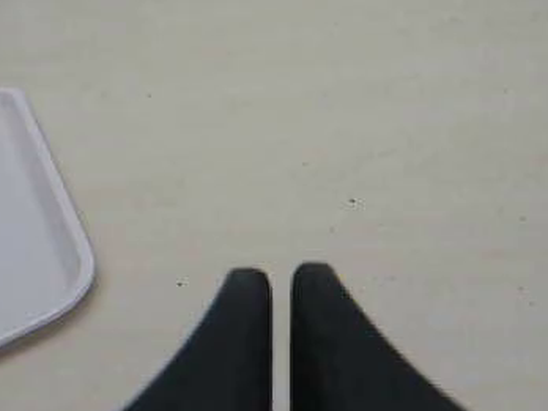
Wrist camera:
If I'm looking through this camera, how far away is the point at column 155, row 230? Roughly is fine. 17 in.
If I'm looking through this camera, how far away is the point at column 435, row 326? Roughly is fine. 13 in.
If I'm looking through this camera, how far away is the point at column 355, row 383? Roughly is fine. 3 in.
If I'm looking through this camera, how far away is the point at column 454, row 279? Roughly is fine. 14 in.
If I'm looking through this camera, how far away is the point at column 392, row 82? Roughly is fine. 19 in.
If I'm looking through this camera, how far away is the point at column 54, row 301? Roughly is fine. 15 in.
